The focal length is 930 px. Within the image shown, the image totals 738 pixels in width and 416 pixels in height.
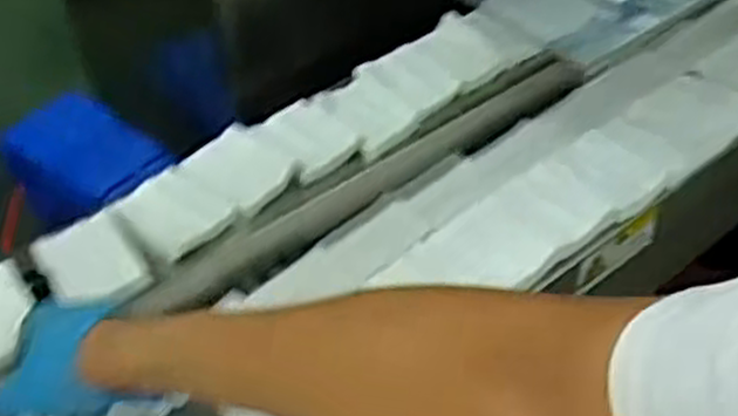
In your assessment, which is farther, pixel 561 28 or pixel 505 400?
pixel 561 28

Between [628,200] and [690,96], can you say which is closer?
[628,200]

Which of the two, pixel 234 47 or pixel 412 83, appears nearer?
pixel 412 83

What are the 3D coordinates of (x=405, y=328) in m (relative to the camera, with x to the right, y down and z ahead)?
(0.019, 0.061, 0.469)

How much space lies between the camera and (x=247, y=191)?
81.4 centimetres

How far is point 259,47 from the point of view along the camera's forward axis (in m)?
1.042

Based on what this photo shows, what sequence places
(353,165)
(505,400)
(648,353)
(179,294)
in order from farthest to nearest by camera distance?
(353,165) → (179,294) → (505,400) → (648,353)

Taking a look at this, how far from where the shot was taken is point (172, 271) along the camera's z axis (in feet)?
2.536

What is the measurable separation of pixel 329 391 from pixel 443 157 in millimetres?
461

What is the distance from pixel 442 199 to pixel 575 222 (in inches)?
6.54

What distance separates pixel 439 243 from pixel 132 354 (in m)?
0.302

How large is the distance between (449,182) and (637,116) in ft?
0.608

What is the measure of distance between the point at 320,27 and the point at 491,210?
1.115ft

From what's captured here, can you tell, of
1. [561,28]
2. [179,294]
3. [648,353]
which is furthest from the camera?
[561,28]

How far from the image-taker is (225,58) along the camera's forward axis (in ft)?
3.456

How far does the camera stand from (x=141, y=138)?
1.156 m

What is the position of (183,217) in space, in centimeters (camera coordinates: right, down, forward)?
(-15.5, 0.8, 78.6)

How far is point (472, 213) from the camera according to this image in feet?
2.617

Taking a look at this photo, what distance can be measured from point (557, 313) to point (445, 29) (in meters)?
0.554

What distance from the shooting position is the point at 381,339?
47.5cm

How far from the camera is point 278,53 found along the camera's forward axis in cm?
105.1

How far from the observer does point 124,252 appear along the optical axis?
2.516 feet

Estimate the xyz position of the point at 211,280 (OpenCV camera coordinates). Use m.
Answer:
(-0.133, 0.062, 0.793)
